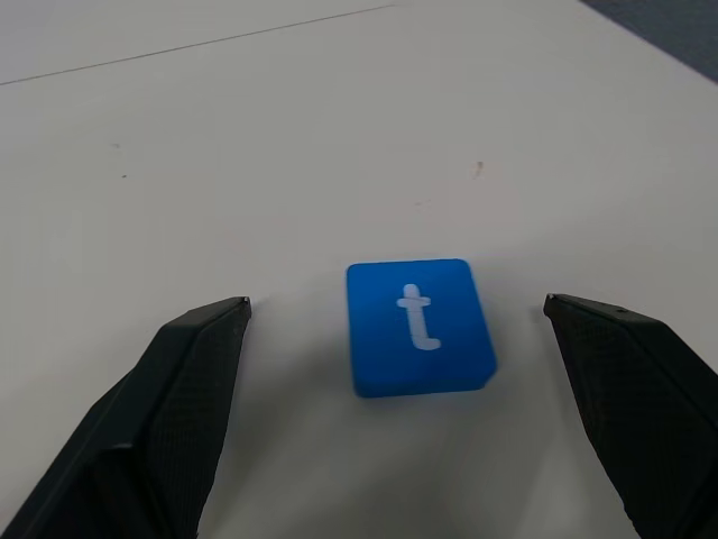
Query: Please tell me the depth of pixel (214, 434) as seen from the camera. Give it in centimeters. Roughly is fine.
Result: ~8 cm
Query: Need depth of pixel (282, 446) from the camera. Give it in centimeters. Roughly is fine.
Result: ~10 cm
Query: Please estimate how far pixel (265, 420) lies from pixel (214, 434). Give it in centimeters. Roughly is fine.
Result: ~2 cm
